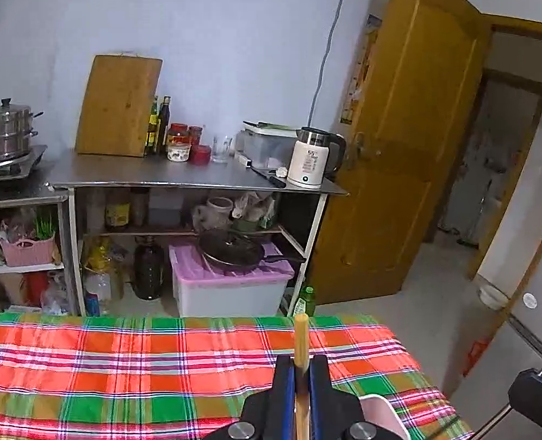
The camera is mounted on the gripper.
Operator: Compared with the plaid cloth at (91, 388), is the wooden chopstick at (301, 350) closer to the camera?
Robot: yes
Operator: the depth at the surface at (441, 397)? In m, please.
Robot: roughly 0.444 m
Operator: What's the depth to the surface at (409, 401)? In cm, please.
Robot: roughly 42.3 cm
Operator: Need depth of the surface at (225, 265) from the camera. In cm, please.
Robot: roughly 139.7 cm
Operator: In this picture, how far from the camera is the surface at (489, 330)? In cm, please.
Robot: roughly 196.0 cm
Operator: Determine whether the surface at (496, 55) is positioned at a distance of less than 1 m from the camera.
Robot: no
